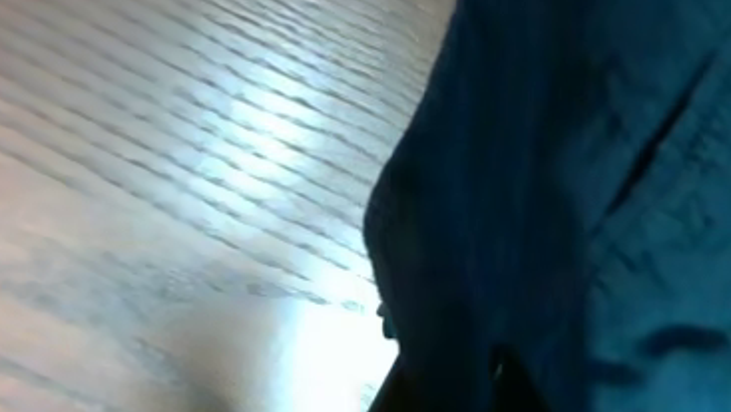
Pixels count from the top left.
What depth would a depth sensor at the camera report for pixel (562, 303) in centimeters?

21.0 cm.

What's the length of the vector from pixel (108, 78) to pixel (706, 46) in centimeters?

About 17.1 cm apart.

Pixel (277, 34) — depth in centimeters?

Depth: 17.6 cm.

